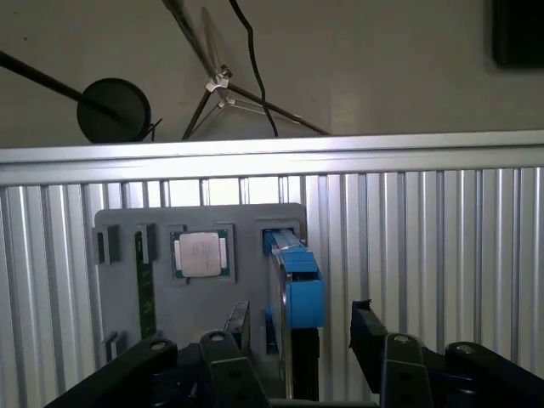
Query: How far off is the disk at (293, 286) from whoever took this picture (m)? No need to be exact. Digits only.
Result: 0.18
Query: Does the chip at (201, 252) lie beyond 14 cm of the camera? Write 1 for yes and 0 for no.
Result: 1
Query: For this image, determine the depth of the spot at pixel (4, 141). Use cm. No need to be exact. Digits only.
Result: 115
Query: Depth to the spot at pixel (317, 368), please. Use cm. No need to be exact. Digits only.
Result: 19
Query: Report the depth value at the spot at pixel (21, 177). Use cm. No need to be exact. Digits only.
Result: 33
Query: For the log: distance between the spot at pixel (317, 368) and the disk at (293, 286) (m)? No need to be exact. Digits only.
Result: 0.05
